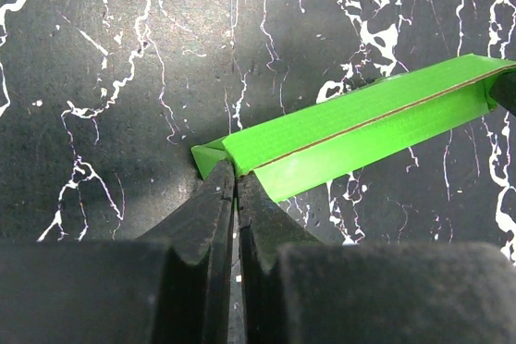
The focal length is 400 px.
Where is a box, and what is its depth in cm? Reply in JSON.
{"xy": [365, 125], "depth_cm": 15.2}
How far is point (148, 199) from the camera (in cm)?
22.2
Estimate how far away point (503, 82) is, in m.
0.163
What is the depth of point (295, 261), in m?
0.034
